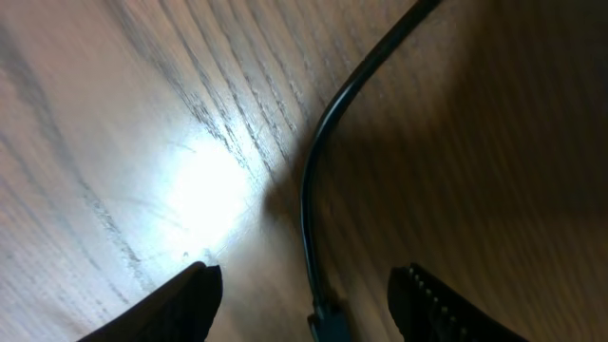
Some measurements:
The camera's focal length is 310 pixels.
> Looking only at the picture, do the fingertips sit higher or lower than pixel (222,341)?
higher
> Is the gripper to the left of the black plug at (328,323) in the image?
yes
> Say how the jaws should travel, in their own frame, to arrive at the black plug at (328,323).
0.010 m right, 0.041 m down and 0.017 m forward
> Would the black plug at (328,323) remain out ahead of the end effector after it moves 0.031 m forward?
no
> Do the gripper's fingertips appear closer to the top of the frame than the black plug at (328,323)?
yes
